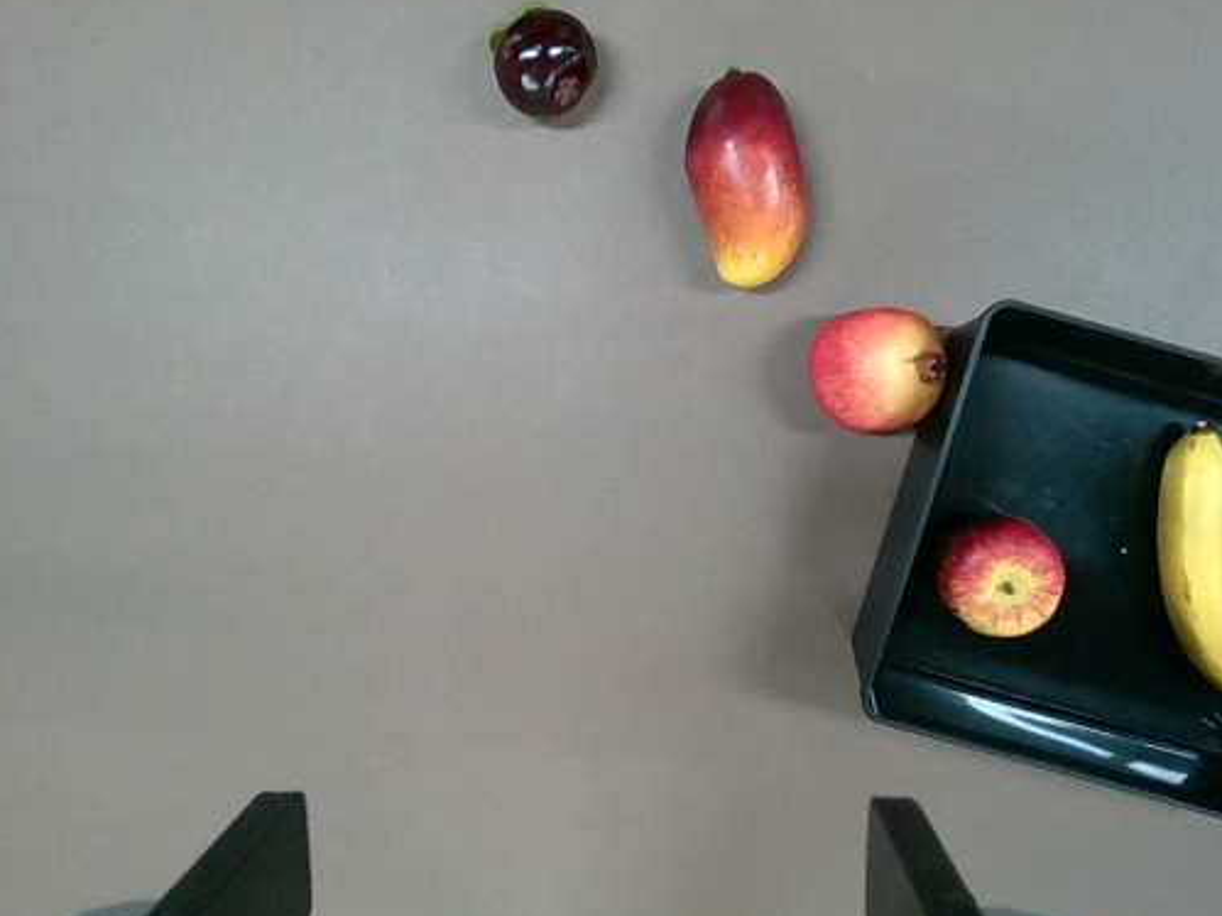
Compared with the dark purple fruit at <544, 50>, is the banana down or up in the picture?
Down.
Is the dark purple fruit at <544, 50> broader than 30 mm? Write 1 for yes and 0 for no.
1
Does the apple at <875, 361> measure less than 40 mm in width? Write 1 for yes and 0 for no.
0
